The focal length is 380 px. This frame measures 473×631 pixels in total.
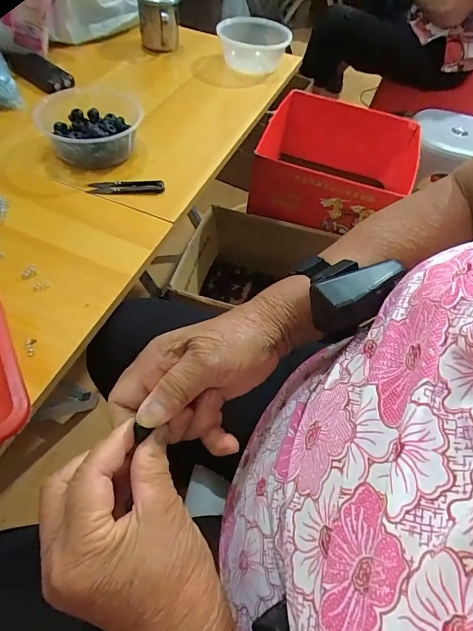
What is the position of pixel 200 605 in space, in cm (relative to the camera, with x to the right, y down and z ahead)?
(-1.8, 14.7, 19.5)

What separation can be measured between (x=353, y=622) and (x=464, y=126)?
1.37 m

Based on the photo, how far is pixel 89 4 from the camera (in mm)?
706

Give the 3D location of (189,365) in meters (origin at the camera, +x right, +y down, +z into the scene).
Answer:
(-0.029, 0.031, 0.239)

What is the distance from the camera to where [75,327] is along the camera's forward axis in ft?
1.31

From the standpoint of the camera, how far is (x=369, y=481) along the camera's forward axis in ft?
0.56

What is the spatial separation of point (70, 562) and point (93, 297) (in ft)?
0.94

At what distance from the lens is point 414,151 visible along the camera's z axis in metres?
1.19

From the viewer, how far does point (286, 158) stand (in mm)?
1137

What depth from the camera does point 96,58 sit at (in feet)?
2.37

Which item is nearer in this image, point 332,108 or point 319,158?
point 332,108

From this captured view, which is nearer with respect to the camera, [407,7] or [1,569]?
[1,569]

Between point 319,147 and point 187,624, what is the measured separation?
1.27 m

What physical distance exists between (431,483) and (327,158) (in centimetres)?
128.8

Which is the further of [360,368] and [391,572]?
[360,368]

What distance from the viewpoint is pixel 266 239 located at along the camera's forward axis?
3.260 feet

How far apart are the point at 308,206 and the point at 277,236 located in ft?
0.39

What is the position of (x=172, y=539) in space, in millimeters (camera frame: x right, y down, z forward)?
(-34, 119, 204)

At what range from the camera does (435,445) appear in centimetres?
15.8

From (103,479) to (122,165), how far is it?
46.2 centimetres

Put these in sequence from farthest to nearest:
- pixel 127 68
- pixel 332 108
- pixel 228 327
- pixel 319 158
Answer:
pixel 319 158, pixel 332 108, pixel 127 68, pixel 228 327

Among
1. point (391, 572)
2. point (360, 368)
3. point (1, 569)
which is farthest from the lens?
point (1, 569)

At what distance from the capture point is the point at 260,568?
243mm
